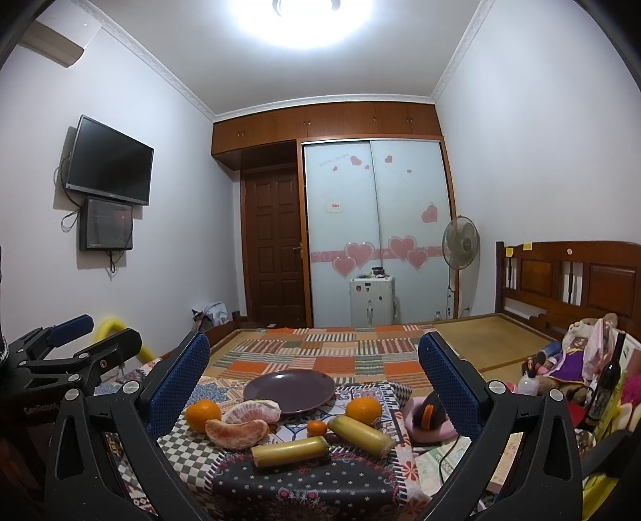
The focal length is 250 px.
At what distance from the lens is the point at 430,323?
146.0 centimetres

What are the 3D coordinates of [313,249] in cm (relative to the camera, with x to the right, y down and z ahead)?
(0.3, -16.2, 240.4)

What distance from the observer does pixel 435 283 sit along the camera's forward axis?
221.3 centimetres

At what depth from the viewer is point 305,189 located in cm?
236.9

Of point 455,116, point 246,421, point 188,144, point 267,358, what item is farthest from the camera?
point 188,144

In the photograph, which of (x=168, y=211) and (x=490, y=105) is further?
(x=168, y=211)

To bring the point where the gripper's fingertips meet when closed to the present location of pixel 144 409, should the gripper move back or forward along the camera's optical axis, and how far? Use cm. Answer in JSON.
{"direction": "back", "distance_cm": 7.0}

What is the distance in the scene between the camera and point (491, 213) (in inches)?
58.95

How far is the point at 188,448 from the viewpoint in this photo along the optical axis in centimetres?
28.2

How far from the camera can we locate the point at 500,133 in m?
1.139

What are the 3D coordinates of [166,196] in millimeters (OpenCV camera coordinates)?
(-1204, -571, 1722)

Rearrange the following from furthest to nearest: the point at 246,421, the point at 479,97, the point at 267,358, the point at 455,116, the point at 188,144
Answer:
the point at 188,144 → the point at 455,116 → the point at 479,97 → the point at 267,358 → the point at 246,421

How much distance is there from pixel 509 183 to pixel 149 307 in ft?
8.645

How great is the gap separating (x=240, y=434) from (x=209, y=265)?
2369 mm

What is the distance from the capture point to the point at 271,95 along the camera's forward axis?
2149 mm

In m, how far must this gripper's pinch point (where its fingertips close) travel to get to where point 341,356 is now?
1.065

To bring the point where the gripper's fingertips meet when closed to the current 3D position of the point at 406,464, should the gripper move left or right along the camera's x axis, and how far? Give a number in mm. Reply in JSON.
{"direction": "right", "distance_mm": 128}

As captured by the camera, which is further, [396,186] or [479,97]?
[396,186]

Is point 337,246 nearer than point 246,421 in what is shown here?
No

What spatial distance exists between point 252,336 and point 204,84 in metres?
2.292

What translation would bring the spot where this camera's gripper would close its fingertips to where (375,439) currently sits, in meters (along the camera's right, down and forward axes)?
(0.086, 0.207, 0.149)

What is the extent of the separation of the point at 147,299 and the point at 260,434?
5.285 ft

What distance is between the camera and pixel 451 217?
2173mm

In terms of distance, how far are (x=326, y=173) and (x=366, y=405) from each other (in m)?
2.297

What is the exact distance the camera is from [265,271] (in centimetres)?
308.5

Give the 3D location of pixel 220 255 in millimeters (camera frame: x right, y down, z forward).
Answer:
(-1063, -115, 2725)

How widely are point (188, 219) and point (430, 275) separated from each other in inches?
93.05
